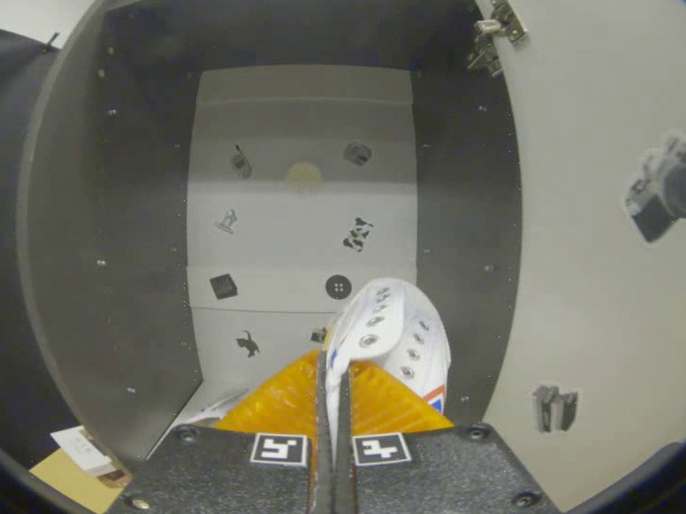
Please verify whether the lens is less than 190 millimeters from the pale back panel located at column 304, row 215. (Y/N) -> N
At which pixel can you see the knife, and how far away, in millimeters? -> not visible
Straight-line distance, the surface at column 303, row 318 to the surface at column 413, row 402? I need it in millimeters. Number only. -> 331
